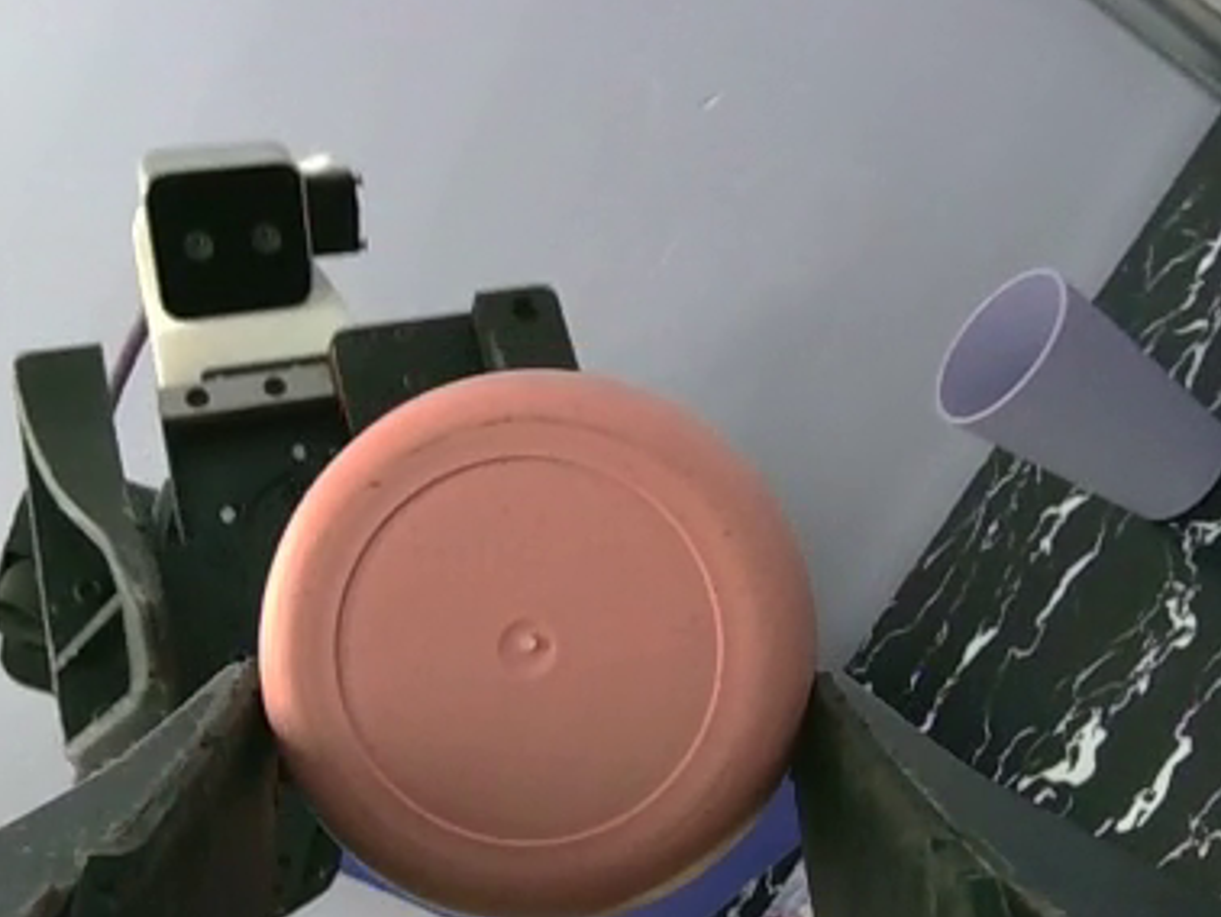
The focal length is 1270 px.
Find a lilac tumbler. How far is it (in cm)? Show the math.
Position in the image: (1041, 376)
Endpoints: (1054, 474), (1125, 333)
Span in pixels = √((1125 − 1054)² + (474 − 333)²) = 158 px
Actual span ≈ 7.4 cm
Distance = focal length × actual span ÷ span in pixels = 1270 × 7.4 ÷ 158 = 59.5 cm
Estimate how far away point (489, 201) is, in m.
0.762
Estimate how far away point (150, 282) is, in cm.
33.8
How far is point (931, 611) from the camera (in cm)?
79.7
